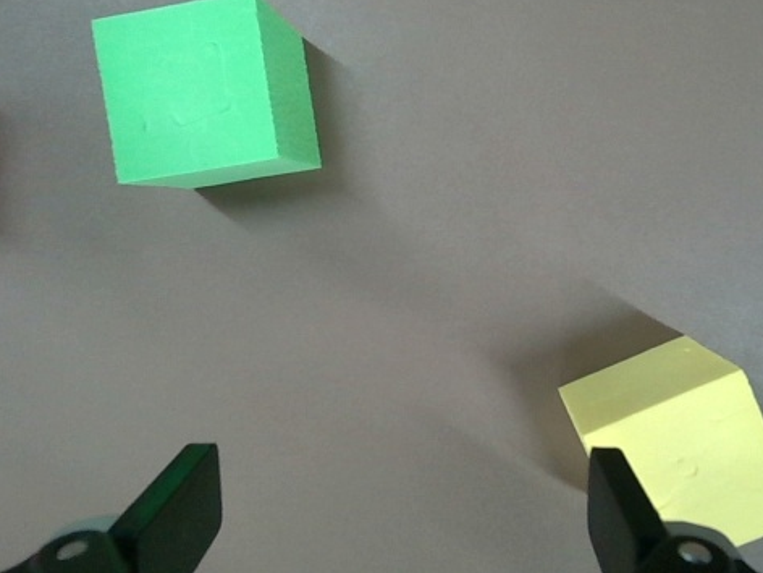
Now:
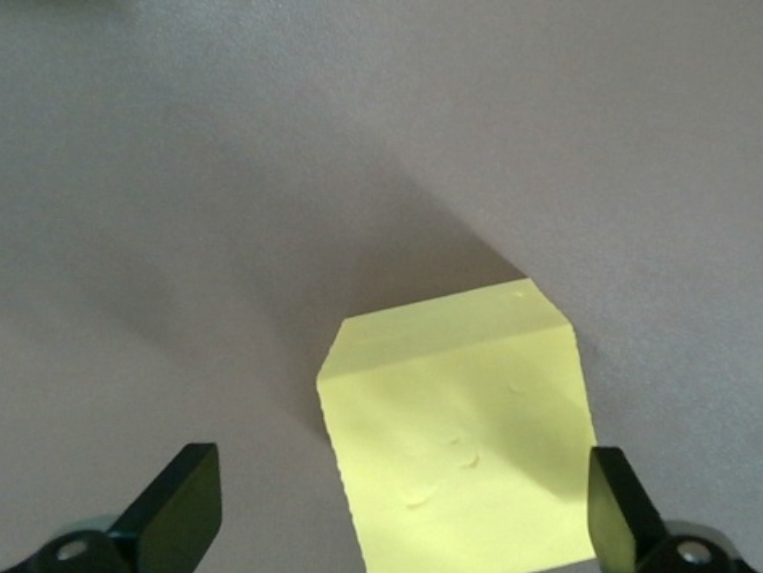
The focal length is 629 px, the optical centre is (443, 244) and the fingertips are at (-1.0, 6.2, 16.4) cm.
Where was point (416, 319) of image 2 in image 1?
[619, 380]
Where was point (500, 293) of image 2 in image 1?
[673, 351]
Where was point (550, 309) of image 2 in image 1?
[720, 360]
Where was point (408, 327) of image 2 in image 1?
[619, 387]
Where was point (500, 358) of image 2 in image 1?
[699, 400]
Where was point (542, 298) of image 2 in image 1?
[708, 351]
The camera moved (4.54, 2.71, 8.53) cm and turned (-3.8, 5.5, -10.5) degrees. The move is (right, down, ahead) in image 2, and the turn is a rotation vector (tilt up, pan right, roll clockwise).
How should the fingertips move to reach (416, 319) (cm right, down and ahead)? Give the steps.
Match in image 1: (619, 380)
Lens distortion: small
Without the rotation = (619, 380) rotated by (3.8, -5.5, 10.5) degrees = (531, 358)
Disparity in x = 531 - 416 = 115 px
Pixels from centre = 531 - 443 = 88 px
Depth = (focal length · move right - pixels from centre · move ahead) / disparity = (629 · 4.54 - 88 · 8.53) / 115 = (2855.66 - 750.64) / 115 = 2105.02 / 115 = 18.3 cm
Right of the camera = (x - centre x) · depth / focal length = (416 - 443) · 18.3 / 629 = -0.8 cm
Down from the camera = (y - centre y) · depth / focal length = (319 - 244) · 18.3 / 629 = 2.2 cm
From the fingertips = (right, down, depth) - fingertips = (-0.8, 2.2, 18.3) - (-1.0, 6.2, 16.4) = (0.2, -4.0, 1.9) cm
Is that point where the fingertips would close? no
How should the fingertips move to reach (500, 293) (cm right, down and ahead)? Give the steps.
Match in image 1: (673, 351)
Lens distortion: small
Without the rotation = (673, 351) rotated by (3.8, -5.5, 10.5) degrees = (586, 339)
Disparity in x = 586 - 500 = 86 px
Pixels from centre = 586 - 443 = 143 px
Depth = (focal length · move right - pixels from centre · move ahead) / disparity = (629 · 4.54 - 143 · 8.53) / 86 = (2855.66 - 1219.79) / 86 = 1635.87 / 86 = 19.0 cm
Right of the camera = (x - centre x) · depth / focal length = (500 - 443) · 19.0 / 629 = 1.7 cm
Down from the camera = (y - centre y) · depth / focal length = (293 - 244) · 19.0 / 629 = 1.5 cm
From the fingertips = (right, down, depth) - fingertips = (1.7, 1.5, 19.0) - (-1.0, 6.2, 16.4) = (2.7, -4.7, 2.6) cm
Is that point where the fingertips would close? no
